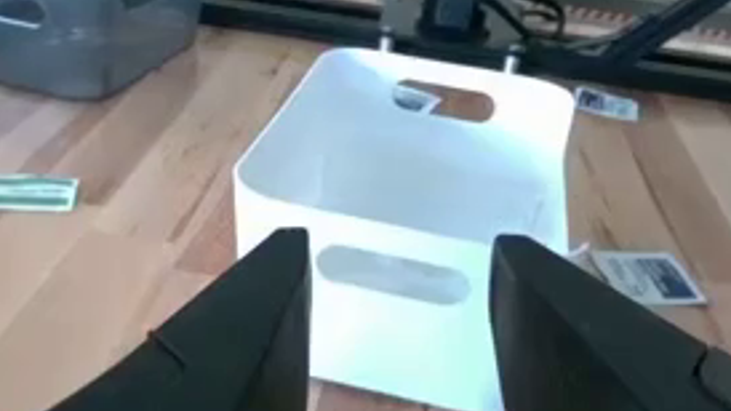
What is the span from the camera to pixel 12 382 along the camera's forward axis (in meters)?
0.338

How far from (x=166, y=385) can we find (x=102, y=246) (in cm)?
37.9

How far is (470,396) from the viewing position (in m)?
0.350

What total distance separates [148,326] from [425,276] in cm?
12.9

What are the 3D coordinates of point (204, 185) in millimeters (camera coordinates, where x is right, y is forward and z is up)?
(-93, 496, 12)

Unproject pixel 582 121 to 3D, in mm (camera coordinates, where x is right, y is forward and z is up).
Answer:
(164, 657, 64)

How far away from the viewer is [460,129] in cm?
49.5

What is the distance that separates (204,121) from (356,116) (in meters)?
0.127

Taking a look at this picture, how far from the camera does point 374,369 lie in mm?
350

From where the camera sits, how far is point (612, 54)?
0.739 metres

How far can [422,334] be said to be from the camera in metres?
0.335

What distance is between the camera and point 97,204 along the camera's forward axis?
1.520 feet

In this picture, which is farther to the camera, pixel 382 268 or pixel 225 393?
pixel 382 268

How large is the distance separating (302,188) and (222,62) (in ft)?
0.789

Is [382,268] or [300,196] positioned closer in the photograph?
[382,268]

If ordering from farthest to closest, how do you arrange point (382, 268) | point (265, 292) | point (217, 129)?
point (217, 129) > point (382, 268) > point (265, 292)

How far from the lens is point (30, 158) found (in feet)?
1.626

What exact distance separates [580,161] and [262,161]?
0.289 metres

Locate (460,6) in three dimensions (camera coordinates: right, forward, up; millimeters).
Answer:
(80, 727, 169)

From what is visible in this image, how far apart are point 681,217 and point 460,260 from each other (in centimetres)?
27.0

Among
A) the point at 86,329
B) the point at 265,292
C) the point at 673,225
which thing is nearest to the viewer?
the point at 265,292

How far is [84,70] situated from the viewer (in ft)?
1.840

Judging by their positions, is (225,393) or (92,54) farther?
(92,54)
